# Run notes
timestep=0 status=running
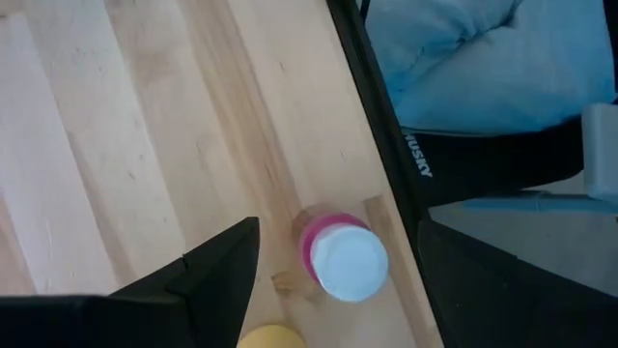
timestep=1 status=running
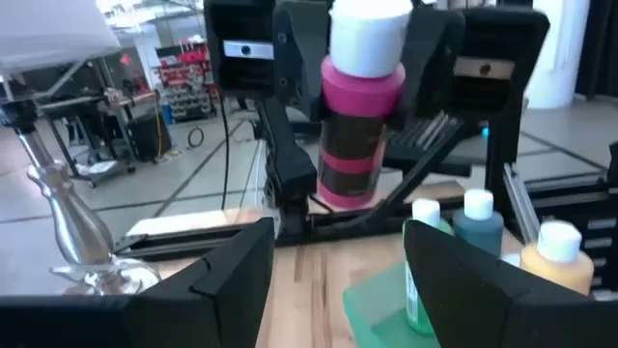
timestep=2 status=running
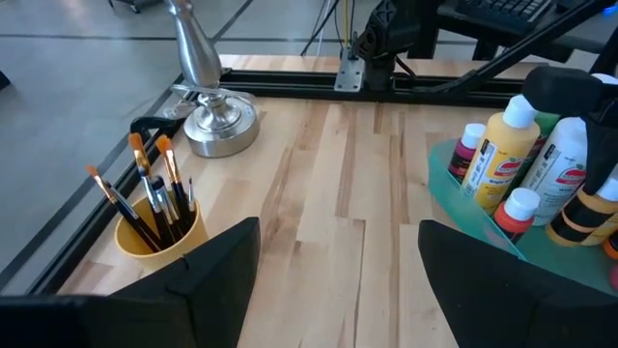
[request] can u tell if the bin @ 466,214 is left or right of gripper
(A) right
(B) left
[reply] (A) right
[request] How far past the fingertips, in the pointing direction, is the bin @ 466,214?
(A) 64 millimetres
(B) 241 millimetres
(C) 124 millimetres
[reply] (B) 241 millimetres
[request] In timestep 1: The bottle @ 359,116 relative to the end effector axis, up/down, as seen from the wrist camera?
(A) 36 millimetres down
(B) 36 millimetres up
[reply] (B) 36 millimetres up
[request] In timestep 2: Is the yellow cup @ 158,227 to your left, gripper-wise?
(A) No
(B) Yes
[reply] (B) Yes
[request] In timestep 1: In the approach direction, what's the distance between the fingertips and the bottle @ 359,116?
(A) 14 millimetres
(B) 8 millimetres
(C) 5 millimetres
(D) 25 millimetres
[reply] (D) 25 millimetres
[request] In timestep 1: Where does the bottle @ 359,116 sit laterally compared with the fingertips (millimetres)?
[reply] 8 millimetres right
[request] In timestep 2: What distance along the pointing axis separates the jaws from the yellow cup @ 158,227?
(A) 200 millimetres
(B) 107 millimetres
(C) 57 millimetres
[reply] (A) 200 millimetres
